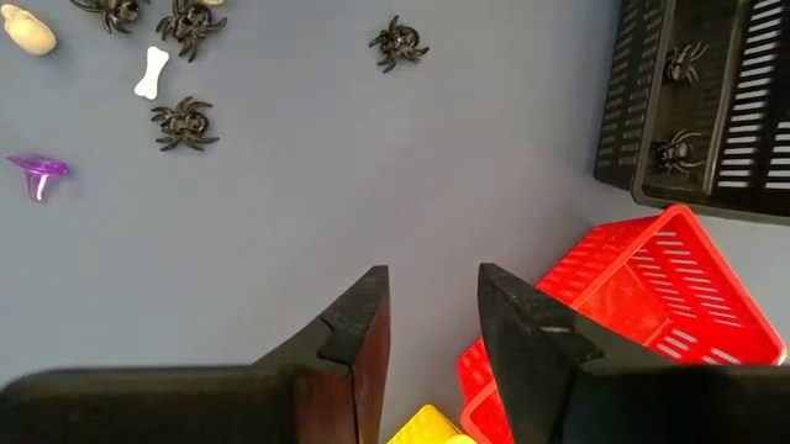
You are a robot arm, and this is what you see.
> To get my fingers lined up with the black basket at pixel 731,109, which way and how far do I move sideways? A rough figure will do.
20 cm right.
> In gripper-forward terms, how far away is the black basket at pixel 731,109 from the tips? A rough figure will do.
Roughly 16 cm.
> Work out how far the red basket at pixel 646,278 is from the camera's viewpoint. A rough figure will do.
Roughly 25 cm.
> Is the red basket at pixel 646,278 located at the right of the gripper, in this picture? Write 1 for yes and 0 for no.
1
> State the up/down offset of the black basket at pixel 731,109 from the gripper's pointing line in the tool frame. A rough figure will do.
3 cm up.
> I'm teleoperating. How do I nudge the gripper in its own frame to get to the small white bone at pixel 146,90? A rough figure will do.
13 cm left, 5 cm up, 11 cm forward.
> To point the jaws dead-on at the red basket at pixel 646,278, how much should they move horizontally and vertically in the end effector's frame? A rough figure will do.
15 cm right, 7 cm down.
